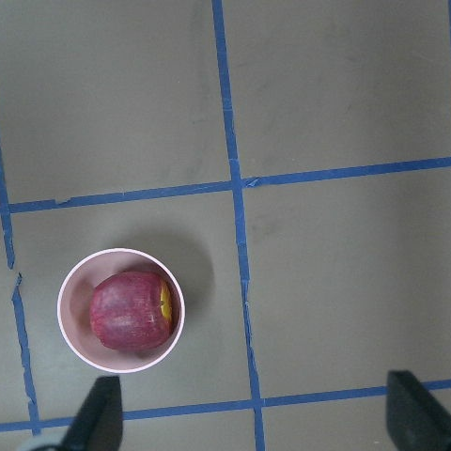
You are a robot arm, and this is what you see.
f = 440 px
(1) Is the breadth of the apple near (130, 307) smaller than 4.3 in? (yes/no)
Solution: yes
